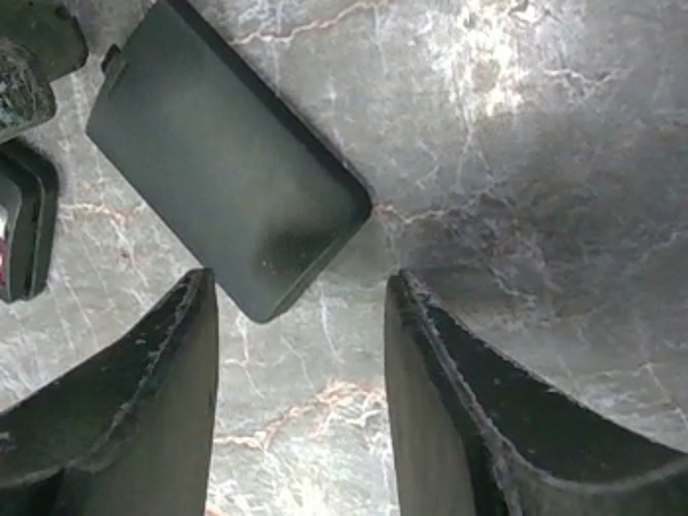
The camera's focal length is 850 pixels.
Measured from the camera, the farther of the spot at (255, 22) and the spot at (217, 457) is the spot at (217, 457).
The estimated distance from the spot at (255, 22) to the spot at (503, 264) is 6.1 centimetres.
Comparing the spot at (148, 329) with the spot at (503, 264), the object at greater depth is the spot at (503, 264).
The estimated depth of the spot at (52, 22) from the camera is 16.2 centimetres.
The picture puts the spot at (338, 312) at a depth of 16.4 centimetres.
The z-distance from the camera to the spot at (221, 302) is 17.9 centimetres.
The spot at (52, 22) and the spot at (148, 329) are 8.1 centimetres apart.
